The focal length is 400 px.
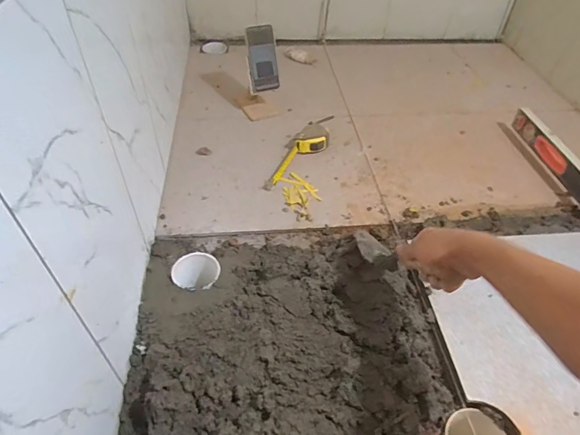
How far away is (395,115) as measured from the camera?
3.995ft

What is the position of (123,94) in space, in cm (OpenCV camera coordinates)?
(-27.4, -20.3, 65.7)

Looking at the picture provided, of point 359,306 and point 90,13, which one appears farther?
point 359,306

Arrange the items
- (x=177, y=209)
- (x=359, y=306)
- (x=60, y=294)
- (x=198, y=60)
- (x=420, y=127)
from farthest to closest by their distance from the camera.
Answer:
(x=198, y=60), (x=420, y=127), (x=177, y=209), (x=359, y=306), (x=60, y=294)

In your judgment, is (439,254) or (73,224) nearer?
(73,224)

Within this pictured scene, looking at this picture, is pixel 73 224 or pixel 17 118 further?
pixel 73 224

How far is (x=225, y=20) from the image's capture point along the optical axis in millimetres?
1521

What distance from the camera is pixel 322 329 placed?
67.6 cm

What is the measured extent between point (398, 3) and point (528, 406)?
1.486 meters

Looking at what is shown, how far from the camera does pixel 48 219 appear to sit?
390mm

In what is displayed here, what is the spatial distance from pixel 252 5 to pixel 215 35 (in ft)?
0.603

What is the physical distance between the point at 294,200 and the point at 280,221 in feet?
0.239

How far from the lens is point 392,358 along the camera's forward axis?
2.133ft

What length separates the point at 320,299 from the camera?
69.9 cm

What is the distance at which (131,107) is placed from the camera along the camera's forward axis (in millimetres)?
698

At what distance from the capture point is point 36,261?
1.205 ft

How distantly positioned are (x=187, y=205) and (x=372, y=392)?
545mm

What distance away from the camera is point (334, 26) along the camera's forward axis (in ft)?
5.191

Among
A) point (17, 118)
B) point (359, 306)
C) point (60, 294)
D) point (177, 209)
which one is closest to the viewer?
point (17, 118)

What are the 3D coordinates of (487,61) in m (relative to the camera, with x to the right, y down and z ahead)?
(0.774, -0.612, 1.547)

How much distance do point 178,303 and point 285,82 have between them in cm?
87.6

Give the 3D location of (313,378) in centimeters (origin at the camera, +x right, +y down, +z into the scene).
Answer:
(3.6, 24.7, 61.0)

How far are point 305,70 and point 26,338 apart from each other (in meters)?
1.247
